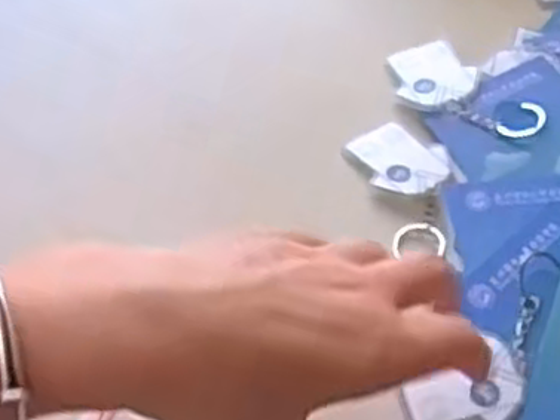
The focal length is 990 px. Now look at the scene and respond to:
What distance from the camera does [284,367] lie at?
300 mm

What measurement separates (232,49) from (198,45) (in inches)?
0.86

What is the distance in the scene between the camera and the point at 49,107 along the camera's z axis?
1.878 ft

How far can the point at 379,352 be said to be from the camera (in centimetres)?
32.2

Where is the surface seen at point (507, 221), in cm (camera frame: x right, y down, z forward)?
(10.9, 0.5, 48.1)

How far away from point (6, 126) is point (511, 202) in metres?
0.278

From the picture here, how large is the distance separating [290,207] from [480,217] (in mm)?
132

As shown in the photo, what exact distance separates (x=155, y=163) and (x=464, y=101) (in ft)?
0.593

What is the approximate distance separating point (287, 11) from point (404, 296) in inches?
13.21

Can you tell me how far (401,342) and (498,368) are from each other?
12.2 centimetres

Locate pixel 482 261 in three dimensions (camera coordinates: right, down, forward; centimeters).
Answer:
(9.4, 2.4, 47.0)

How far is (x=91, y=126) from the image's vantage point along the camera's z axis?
1.896 ft

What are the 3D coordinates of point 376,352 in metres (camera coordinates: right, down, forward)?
(0.031, 0.045, 0.321)

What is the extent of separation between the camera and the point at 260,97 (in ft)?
2.009

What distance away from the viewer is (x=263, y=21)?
24.97 inches

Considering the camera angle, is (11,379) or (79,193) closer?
(11,379)

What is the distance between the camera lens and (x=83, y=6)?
0.610 meters

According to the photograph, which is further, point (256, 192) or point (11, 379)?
point (256, 192)

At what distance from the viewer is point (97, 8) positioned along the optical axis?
612 mm

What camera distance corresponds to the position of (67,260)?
307 mm
